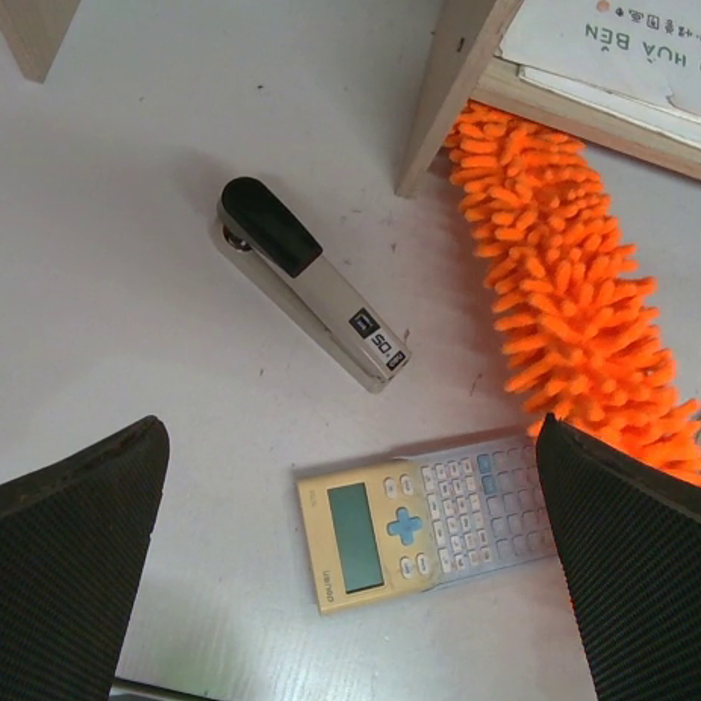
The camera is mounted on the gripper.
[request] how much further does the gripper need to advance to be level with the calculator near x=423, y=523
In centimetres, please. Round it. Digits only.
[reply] 7
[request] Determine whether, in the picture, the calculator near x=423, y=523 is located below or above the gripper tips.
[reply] below
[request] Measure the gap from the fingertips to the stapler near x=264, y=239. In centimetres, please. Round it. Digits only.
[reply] 21
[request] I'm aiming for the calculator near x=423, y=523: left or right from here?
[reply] right
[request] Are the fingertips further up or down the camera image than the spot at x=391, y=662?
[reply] up
